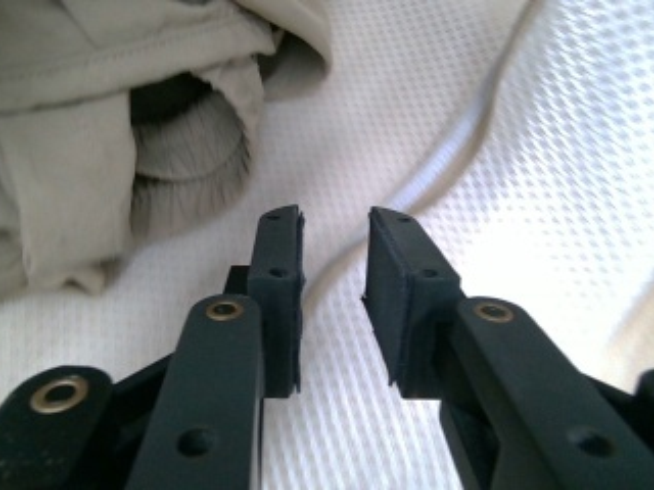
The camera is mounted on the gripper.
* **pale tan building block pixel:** Pale tan building block not visible.
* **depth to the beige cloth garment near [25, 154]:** 11.4 cm.
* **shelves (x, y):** Not found.
